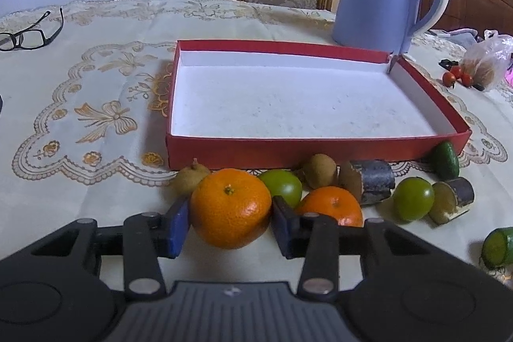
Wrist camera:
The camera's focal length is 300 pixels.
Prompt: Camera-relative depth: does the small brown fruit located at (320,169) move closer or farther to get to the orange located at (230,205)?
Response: closer

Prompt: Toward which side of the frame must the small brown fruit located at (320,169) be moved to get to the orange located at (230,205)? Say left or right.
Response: left

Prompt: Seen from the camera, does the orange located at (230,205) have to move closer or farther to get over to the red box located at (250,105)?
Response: farther

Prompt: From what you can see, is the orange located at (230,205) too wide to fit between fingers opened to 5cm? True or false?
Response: false

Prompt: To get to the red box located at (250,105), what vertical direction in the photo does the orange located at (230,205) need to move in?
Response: up

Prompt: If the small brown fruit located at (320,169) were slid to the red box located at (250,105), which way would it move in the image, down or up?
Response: up

